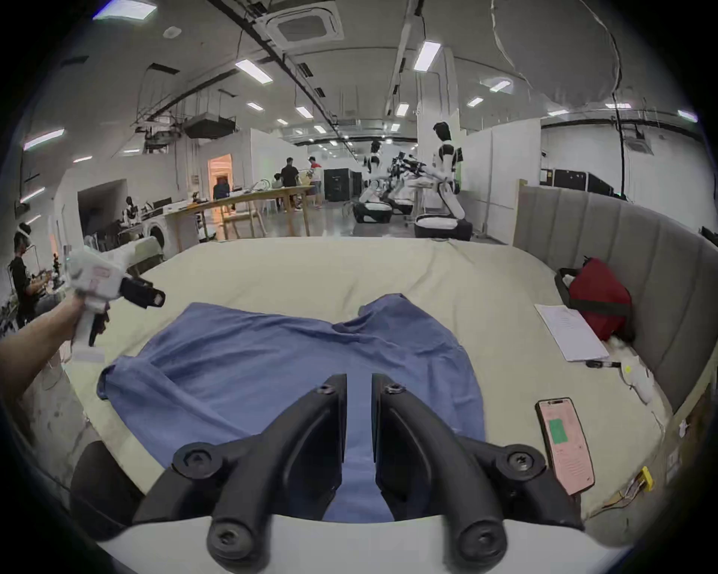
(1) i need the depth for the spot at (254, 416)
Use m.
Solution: 0.226m
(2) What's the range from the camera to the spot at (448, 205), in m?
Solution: 2.248m
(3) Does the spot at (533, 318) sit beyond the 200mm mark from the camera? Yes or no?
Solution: yes
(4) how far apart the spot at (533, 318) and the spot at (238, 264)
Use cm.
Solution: 98.8cm
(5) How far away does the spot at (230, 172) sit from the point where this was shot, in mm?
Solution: 5784mm
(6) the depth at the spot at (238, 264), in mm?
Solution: 764mm
